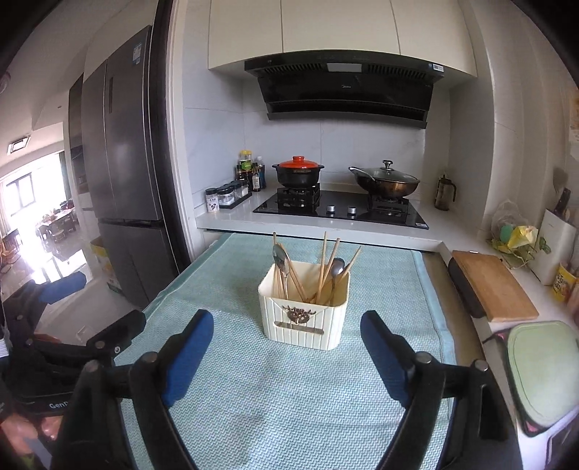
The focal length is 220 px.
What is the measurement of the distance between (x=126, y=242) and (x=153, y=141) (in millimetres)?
734

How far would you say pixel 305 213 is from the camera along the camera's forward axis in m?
0.93

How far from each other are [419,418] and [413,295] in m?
0.59

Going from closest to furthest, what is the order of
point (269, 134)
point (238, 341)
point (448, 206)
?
point (238, 341), point (448, 206), point (269, 134)

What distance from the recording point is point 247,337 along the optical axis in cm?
45.6

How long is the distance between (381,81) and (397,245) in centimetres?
79.6

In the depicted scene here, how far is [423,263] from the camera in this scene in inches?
26.04

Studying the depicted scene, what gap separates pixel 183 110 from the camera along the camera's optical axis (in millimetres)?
723

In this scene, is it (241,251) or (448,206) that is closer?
(241,251)

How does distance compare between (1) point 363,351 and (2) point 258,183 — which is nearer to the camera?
(1) point 363,351

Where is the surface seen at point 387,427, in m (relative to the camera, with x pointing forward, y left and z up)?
(0.252, -0.167, -0.293)

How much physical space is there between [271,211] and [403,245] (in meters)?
0.57

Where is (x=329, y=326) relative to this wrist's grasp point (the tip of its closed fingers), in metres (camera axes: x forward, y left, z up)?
(0.249, -0.076, -0.101)

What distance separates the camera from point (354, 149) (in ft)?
3.77

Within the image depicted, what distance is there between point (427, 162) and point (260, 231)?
3.431ft

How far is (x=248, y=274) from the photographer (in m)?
0.67

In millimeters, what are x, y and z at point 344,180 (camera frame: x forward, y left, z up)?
(1259, -352, 416)

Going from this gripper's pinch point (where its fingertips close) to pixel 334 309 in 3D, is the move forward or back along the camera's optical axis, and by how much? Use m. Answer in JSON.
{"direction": "forward", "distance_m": 0.226}

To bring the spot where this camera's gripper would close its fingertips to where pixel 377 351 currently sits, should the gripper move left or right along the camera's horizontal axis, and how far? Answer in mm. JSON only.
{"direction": "right", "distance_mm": 45}

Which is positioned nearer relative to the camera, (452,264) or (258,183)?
(452,264)

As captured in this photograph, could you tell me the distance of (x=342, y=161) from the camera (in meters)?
1.21

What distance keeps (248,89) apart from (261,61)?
0.45 metres

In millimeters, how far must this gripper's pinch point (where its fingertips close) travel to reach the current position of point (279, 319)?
290

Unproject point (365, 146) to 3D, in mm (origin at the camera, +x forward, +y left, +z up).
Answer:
(1123, -458, 597)

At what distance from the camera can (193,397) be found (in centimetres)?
31.6

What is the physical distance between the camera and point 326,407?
1.004 ft

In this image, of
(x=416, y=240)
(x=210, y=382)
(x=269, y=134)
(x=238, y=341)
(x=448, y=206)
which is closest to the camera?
(x=210, y=382)
